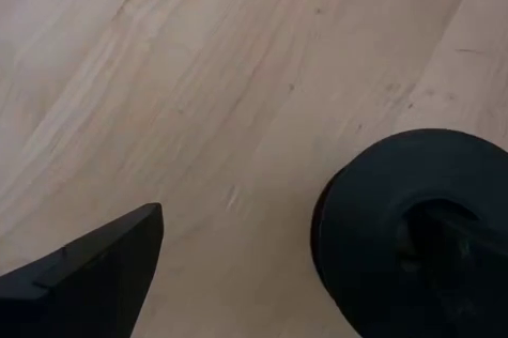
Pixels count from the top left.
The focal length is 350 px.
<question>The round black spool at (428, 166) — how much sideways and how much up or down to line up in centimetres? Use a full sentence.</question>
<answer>In the wrist camera view, aligning the jaws with the round black spool at (428, 166) takes a move of 4.3 centimetres right and 1.7 centimetres up.</answer>
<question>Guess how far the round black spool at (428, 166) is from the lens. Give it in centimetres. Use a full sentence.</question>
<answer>The round black spool at (428, 166) is at a depth of 10.5 centimetres.</answer>
